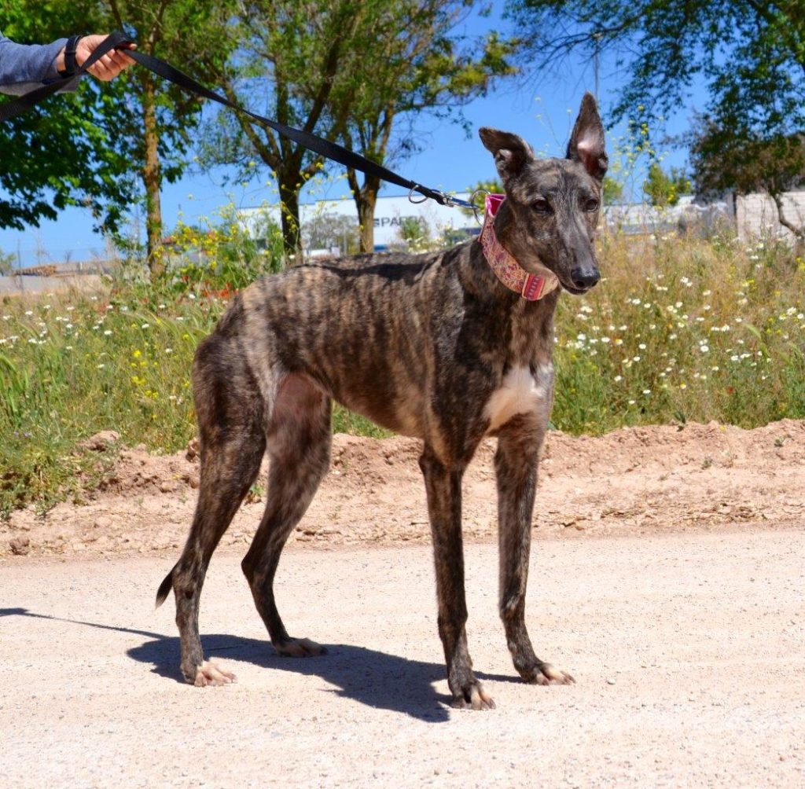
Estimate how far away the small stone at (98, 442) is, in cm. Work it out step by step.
Opposite edges: (84, 448), (118, 432)
Physical span ~ 26.6 cm
Apparent span = sqrt((118 - 84)**2 + (448 - 432)**2) = 38 px
Focal length ~ 1060 px
Distance = focal length * physical span / apparent span = 1060 * 26.6 / 38 = 742.0 cm
